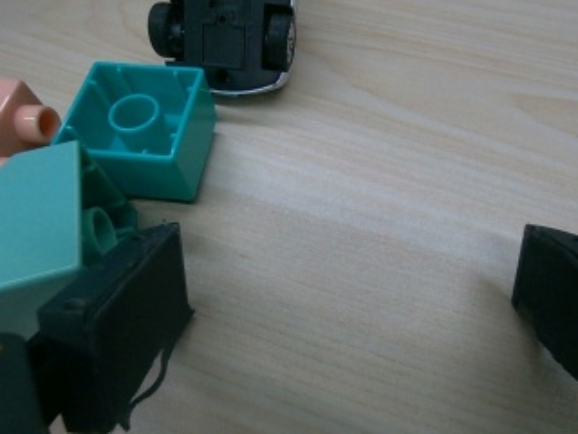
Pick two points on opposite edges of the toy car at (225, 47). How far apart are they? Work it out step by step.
Real size ~ 4.5 cm
Edges: (152, 47), (295, 47)
Size in the image = 295 - 152 = 143 px
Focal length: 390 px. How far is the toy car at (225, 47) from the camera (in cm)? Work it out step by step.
Distance from the camera = focal length * real size / size in the image = 390 * 4.5 / 143 = 12.3 cm
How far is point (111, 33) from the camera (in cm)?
15.3
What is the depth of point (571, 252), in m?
0.072
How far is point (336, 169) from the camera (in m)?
0.121
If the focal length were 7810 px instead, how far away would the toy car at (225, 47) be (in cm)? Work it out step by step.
Distance from the camera = focal length * real size / size in the image = 7810 * 4.5 / 143 = 245.8 cm
